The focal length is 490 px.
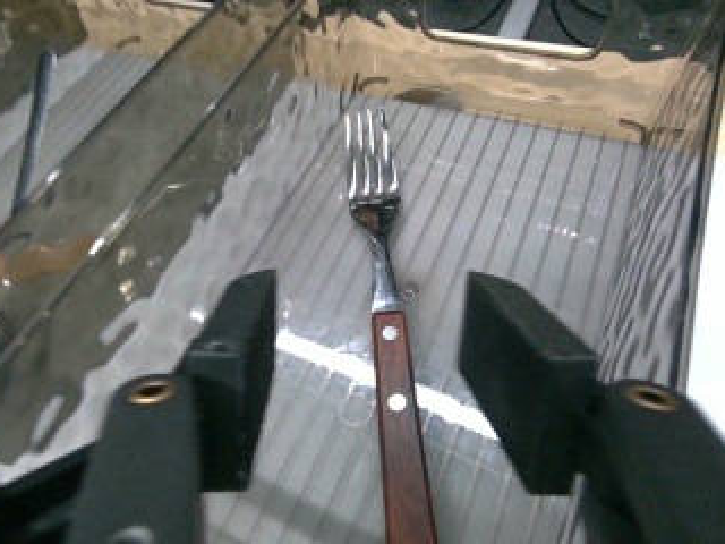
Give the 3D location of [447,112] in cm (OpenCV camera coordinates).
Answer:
(4.4, -8.4, 26.4)

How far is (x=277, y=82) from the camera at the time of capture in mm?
204

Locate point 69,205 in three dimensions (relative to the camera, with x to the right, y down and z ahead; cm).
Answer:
(-10.5, -2.4, 16.7)

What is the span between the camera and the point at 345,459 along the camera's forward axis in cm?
17.6

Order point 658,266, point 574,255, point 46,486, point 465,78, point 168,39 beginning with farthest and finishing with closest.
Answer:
1. point 168,39
2. point 465,78
3. point 574,255
4. point 658,266
5. point 46,486

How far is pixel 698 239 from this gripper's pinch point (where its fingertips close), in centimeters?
8.3

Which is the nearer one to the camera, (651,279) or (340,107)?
(651,279)

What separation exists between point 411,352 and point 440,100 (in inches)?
5.73

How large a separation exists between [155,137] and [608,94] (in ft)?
0.68

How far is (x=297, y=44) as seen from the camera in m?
0.21

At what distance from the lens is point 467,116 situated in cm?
26.1

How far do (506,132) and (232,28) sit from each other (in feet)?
0.46

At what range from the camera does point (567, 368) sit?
73 mm

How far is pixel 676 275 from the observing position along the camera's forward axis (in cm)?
12.9

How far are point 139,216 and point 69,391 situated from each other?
2.33 inches

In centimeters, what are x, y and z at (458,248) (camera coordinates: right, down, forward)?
(4.1, -1.0, 21.8)

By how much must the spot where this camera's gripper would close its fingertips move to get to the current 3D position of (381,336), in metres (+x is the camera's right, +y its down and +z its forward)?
(0.008, 0.018, 0.073)

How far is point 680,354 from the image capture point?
11.0 centimetres

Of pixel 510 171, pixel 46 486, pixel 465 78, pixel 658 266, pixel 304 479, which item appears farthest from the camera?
pixel 465 78

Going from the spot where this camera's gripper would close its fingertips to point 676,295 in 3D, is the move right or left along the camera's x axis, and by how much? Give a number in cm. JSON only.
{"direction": "right", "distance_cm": 7.6}

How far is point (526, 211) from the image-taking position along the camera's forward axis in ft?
0.74

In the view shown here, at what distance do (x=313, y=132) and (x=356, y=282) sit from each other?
8.4 cm

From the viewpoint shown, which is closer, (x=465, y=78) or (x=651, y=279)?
(x=651, y=279)

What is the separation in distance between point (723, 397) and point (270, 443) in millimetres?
161

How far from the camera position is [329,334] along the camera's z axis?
0.20 m

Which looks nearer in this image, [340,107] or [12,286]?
[12,286]

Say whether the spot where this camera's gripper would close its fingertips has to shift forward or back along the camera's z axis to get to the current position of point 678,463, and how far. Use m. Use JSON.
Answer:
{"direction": "back", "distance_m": 0.055}
